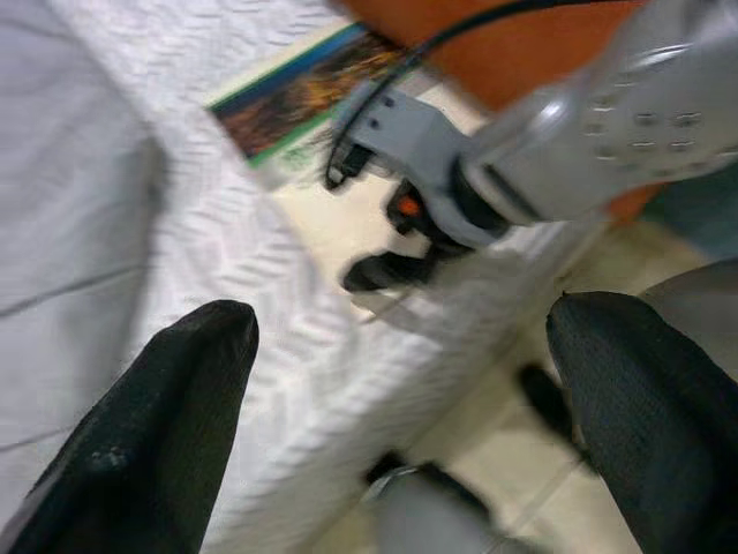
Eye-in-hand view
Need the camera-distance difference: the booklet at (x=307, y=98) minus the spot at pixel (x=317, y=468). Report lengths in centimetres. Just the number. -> 6.1
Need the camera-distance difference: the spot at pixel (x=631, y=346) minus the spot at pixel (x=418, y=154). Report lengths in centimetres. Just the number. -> -17.2
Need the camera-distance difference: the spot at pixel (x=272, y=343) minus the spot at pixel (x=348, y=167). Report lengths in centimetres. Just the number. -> 10.0
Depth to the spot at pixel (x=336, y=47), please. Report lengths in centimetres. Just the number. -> 45.4
